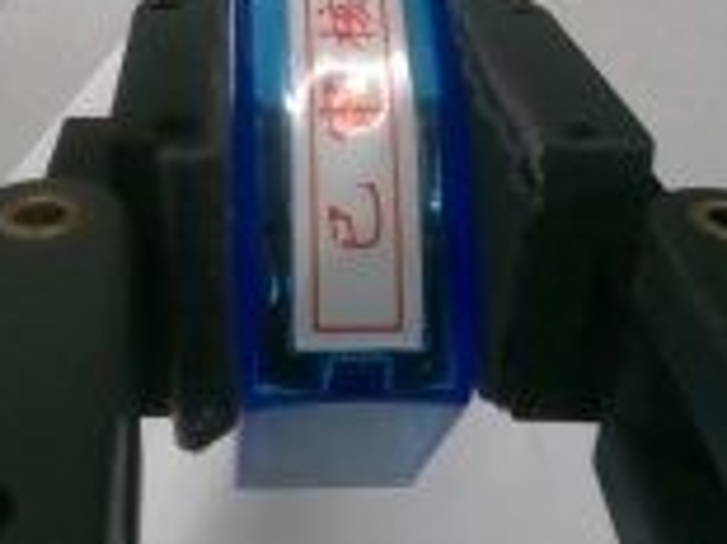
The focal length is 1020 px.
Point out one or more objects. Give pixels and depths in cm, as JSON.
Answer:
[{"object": "blue translucent plastic stamp", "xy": [349, 218], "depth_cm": 9.5}]

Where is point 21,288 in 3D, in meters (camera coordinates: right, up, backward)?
(-0.024, -0.001, -0.069)

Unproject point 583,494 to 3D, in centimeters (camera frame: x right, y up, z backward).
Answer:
(3.7, -3.8, -18.6)

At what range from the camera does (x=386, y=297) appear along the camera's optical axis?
9.6 cm

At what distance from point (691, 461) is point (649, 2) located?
6.99 inches

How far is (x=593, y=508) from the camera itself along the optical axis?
18.5 cm

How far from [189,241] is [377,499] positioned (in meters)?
0.100

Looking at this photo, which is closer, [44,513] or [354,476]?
[44,513]

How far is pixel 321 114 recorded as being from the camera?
0.095 metres

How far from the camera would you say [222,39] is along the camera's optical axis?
0.098 metres

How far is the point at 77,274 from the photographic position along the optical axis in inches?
2.81

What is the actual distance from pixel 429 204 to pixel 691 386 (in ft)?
0.101

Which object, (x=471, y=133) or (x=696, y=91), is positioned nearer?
(x=471, y=133)

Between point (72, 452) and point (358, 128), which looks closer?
point (72, 452)

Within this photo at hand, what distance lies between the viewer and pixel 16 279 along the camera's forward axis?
0.229ft

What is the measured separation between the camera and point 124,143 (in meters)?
0.083

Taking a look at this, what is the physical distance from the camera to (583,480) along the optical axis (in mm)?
187

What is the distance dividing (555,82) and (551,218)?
1.5cm
